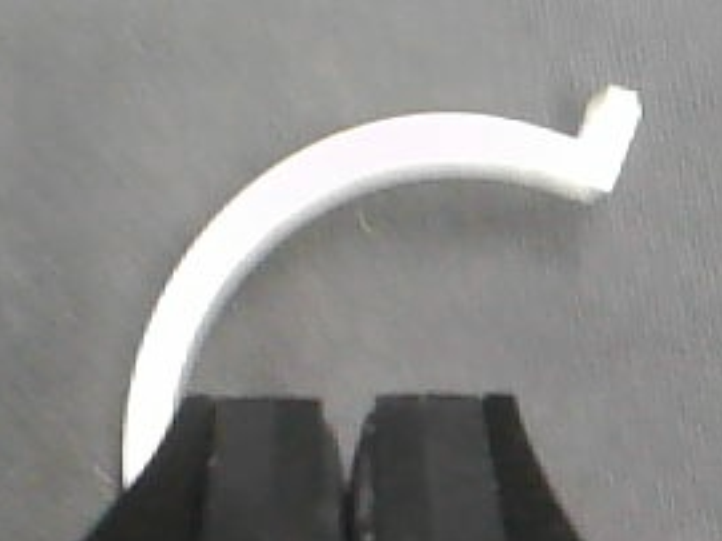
distance from camera to the spot at pixel (616, 409)? Use inches. 13.2 in
distance from camera to the spot at pixel (704, 371)? Use inches. 13.4 in
Of the spot at pixel (289, 489) and the spot at pixel (331, 171), which is a longer way from the camera? The spot at pixel (331, 171)
Measured from the camera, is the spot at pixel (368, 451) farther than the spot at pixel (182, 297)? Write 1 for yes and 0 for no. 0
Estimate depth: the spot at pixel (571, 297). Use inches. 13.4 in
